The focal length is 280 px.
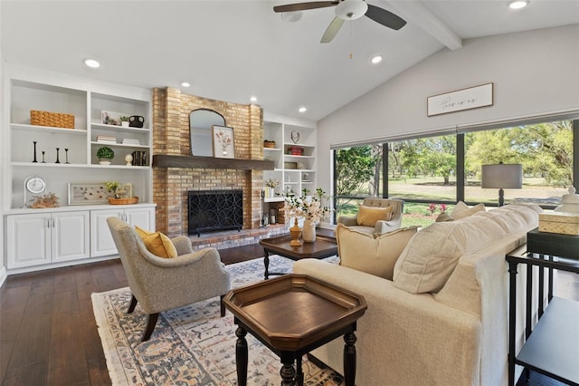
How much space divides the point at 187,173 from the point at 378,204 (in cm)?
336

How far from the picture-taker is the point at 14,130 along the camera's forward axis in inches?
156

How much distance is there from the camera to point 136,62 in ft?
12.9

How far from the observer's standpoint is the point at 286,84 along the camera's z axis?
16.8ft

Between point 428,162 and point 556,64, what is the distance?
6.93ft

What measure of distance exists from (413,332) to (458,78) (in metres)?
4.56

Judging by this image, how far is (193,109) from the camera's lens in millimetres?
5035

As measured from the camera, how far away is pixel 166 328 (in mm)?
2285

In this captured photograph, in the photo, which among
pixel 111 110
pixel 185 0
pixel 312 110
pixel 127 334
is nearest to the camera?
pixel 127 334

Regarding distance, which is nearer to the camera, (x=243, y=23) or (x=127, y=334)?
(x=127, y=334)

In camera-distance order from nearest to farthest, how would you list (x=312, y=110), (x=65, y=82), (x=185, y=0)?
(x=185, y=0) → (x=65, y=82) → (x=312, y=110)

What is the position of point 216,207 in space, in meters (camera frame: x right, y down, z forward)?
(-1.37, 0.28, 5.33)

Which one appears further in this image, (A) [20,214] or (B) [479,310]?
(A) [20,214]

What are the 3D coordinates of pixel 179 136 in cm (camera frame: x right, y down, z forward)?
(-187, -96, 482)

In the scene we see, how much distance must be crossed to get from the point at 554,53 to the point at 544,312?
345 cm

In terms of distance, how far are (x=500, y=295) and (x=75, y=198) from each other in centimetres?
527

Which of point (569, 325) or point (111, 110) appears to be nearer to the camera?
point (569, 325)

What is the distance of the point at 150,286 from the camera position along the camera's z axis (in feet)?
6.77

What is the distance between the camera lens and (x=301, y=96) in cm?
564

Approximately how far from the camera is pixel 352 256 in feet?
5.49

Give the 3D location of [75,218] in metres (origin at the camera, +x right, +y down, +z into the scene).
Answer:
(-2.94, 0.35, 3.88)

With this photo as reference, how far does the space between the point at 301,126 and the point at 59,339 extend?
573cm

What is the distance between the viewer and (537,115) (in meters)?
3.77
